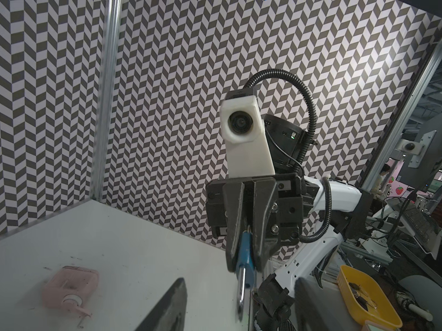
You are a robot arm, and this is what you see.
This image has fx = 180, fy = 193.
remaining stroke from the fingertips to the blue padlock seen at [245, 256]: 22 millimeters
